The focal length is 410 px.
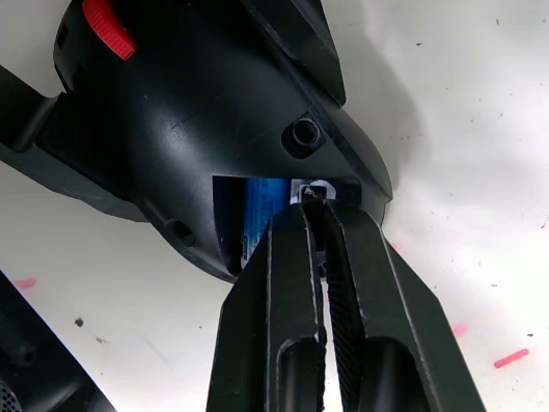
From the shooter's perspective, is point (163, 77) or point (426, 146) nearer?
point (163, 77)

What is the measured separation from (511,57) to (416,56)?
26mm

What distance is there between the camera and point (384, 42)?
4.66 inches

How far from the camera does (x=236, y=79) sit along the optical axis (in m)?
0.095

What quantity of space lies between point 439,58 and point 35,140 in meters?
0.112

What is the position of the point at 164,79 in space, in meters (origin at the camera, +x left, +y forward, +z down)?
(0.027, 0.098, -0.031)

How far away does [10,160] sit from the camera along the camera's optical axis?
10.0 cm

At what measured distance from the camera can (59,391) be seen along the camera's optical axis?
11.98 inches

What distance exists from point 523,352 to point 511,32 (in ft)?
0.340

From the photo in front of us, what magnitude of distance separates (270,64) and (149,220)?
5.5cm

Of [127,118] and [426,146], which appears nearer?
[127,118]

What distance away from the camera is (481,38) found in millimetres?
115

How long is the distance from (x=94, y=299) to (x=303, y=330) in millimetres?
125

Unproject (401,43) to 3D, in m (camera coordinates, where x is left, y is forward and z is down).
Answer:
(-0.037, 0.118, -0.048)

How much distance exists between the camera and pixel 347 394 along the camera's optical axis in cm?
6.9

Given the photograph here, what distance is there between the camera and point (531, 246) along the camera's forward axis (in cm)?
12.9

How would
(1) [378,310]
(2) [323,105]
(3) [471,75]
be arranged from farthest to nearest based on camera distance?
(3) [471,75]
(2) [323,105]
(1) [378,310]

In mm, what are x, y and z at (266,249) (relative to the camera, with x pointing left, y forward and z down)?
(2, 82, 8)

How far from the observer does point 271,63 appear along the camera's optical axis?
0.094 meters

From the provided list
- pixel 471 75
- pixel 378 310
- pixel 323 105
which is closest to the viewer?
pixel 378 310

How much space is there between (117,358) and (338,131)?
0.431ft

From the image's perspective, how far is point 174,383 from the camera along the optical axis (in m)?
0.167
